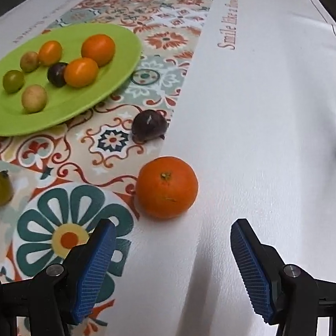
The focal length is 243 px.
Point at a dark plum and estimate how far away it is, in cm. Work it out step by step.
Location: (149, 125)
Endpoints: (131, 131), (166, 118)
Span in pixels = √((166 − 131)² + (131 − 118)²) = 37 px
True span ≈ 3.0 cm
Depth = focal length × true span ÷ span in pixels = 243 × 3.0 ÷ 37 = 19.7 cm
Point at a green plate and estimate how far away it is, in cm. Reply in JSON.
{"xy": [107, 88], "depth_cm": 21.0}
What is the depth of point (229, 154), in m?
0.192
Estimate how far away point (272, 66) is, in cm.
26.8
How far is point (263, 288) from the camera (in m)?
0.074
